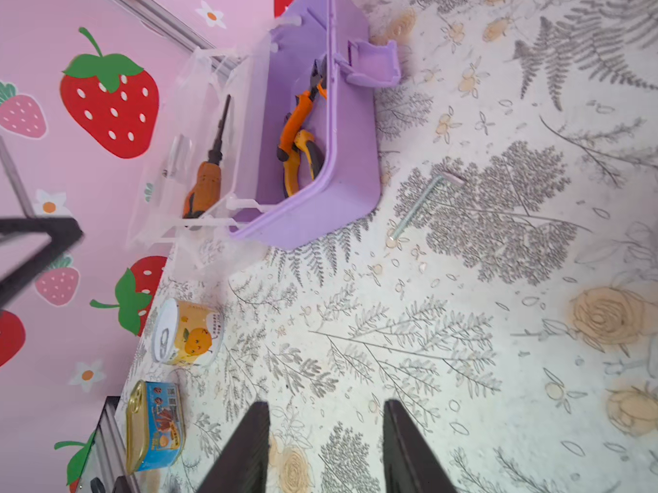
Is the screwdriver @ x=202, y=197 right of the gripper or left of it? It's left for the screwdriver @ x=202, y=197.
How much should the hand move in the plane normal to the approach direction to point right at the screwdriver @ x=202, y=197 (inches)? Shift 5.0 inches left and 1.4 inches down.
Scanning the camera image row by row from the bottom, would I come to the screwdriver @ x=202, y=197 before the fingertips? No.
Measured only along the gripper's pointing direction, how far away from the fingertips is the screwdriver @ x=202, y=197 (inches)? About 10.4 inches along the axis.
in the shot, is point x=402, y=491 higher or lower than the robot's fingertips Point x=402, y=491 is lower in the shot.
